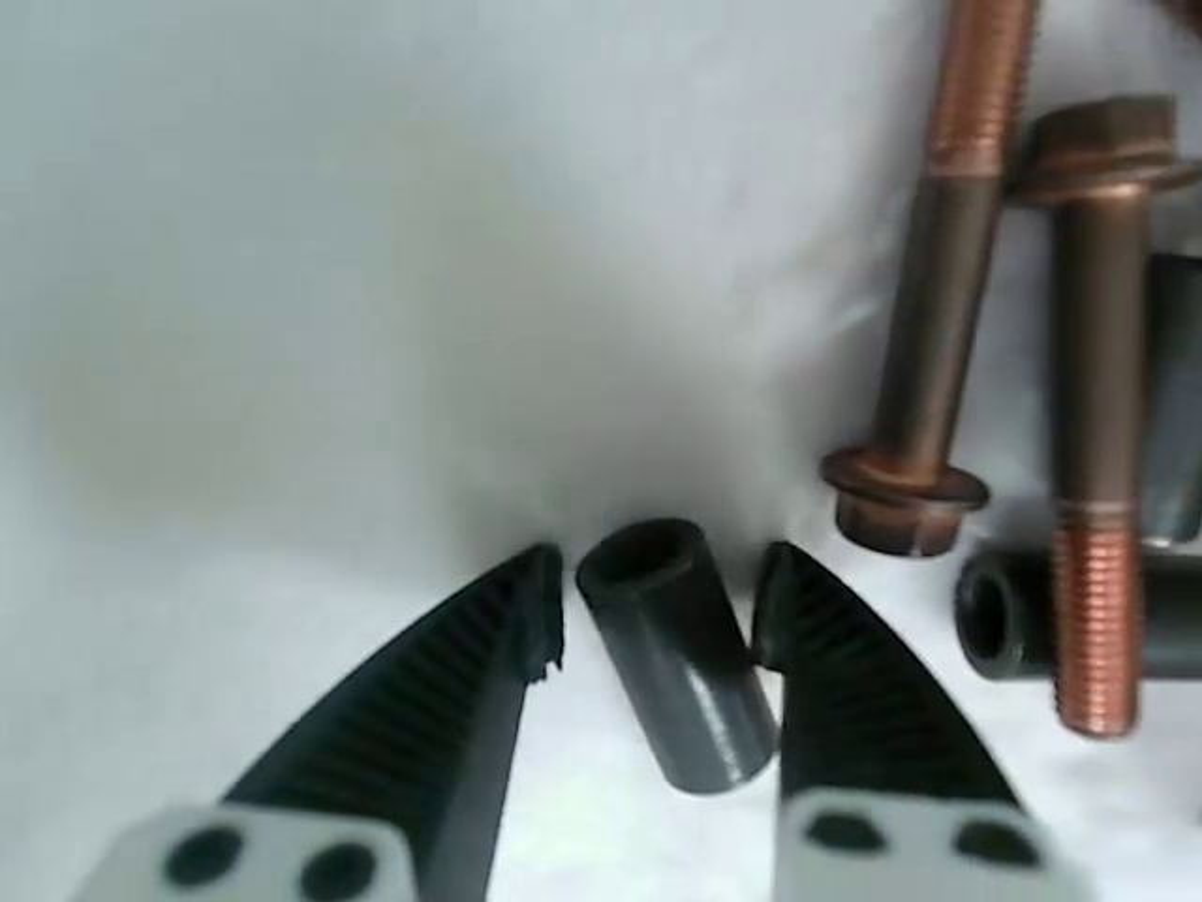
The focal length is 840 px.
Find the depth of the nearby bolts. Use millimetres. Tell me briefly.
=> Approximately 107 mm.
Guess how far the dark sleeve is from the lens. Use millimetres. Answer in a sentence.
=> It's 122 mm away.
Could you tell me the width of the dark sleeve? Use millimetres. Answer in a sentence.
=> It's about 19 mm across.
